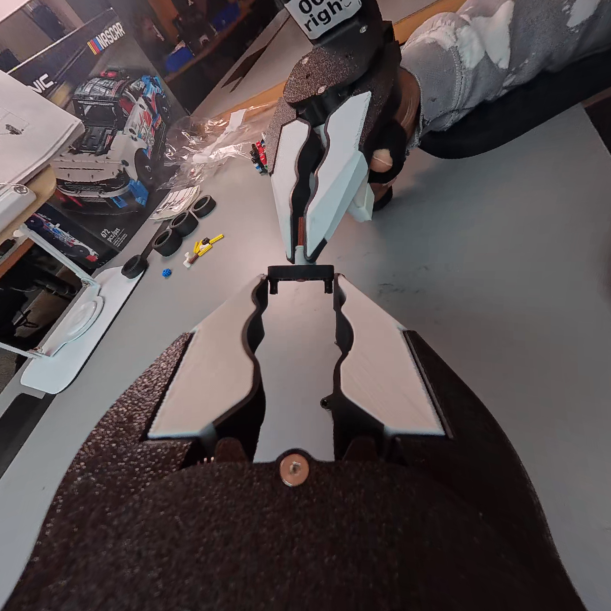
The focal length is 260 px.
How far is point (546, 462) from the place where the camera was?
12.5cm

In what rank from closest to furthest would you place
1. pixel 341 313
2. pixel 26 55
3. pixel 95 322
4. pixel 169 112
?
pixel 341 313, pixel 95 322, pixel 26 55, pixel 169 112

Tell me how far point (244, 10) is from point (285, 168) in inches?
166.84

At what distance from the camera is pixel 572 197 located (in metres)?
0.19

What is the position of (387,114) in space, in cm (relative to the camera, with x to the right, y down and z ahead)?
(4.6, -10.8, 14.5)

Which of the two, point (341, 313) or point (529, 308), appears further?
point (529, 308)

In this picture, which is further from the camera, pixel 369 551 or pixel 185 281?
pixel 185 281

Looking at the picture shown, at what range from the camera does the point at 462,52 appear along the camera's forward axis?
208 mm

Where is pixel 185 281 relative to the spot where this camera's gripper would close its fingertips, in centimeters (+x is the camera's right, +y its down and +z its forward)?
(-17.0, -2.0, 20.9)

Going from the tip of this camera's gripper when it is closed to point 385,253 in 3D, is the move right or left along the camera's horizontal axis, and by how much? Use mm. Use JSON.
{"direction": "right", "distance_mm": 74}

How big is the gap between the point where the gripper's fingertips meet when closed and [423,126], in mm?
210

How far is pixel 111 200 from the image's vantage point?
51.1cm

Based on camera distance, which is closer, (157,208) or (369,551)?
(369,551)

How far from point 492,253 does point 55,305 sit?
3103 millimetres

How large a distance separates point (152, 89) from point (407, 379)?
0.78 meters

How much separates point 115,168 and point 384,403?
0.67 m

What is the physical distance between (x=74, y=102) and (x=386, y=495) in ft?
2.32

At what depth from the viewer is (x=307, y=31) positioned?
17.5cm

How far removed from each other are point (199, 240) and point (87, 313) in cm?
21.6

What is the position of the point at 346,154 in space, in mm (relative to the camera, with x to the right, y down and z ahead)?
(23, -85, 144)

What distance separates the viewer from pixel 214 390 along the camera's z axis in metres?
0.07

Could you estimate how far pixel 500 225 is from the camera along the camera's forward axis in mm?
202

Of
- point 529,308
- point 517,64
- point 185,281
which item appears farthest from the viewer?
point 185,281

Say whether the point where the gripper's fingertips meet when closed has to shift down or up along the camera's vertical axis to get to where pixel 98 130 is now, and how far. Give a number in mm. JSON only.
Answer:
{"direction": "up", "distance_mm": 316}

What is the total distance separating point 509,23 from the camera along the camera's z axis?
200mm

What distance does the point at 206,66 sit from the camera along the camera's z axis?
8.570 feet

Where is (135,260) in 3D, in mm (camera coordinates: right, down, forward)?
(-292, -77, 441)
